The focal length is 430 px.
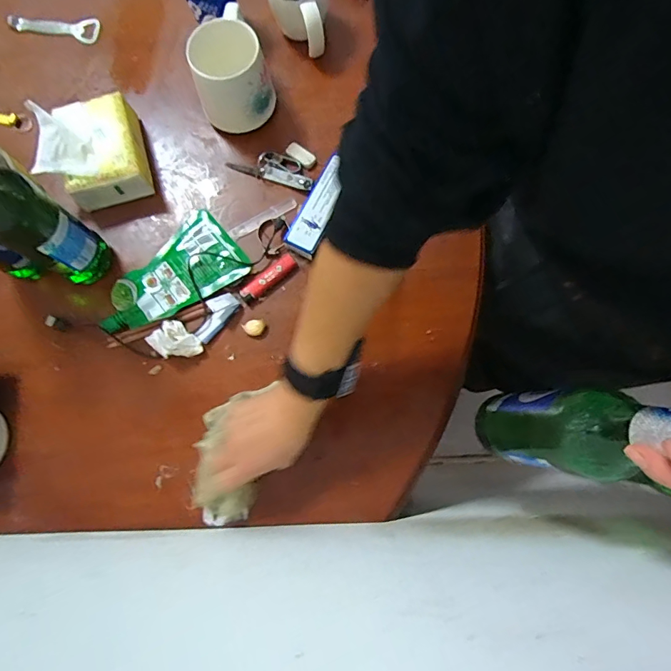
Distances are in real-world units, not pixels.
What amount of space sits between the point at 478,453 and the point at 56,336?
3.382 feet

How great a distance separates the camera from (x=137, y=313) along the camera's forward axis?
537 millimetres

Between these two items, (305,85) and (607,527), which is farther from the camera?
(305,85)

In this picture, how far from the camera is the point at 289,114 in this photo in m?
0.591

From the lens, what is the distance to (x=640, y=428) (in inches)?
10.71

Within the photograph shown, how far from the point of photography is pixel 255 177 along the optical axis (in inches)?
22.88

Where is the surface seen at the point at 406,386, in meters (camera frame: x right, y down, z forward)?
(0.086, 0.062, 0.525)

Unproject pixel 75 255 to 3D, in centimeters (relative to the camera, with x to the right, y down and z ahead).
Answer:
(-29.6, -9.0, 49.0)

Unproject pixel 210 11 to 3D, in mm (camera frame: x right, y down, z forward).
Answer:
(-166, -434, 577)

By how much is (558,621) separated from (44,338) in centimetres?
59.0

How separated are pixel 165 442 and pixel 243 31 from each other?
1.676 ft

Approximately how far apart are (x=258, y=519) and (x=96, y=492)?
0.194 m

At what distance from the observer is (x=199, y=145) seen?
23.32 inches

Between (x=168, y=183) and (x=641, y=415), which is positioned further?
(x=168, y=183)

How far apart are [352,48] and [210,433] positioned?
56.9cm

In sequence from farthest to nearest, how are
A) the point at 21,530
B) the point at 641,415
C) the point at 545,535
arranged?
the point at 21,530 > the point at 545,535 > the point at 641,415

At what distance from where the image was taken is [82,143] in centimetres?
52.6

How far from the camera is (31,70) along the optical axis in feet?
1.985

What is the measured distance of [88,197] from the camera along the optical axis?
546 mm

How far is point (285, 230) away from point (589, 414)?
0.396 metres

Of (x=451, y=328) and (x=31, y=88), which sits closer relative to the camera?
(x=451, y=328)

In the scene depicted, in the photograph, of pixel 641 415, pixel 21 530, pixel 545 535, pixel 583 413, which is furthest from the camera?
pixel 21 530

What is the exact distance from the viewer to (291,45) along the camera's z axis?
0.621 m
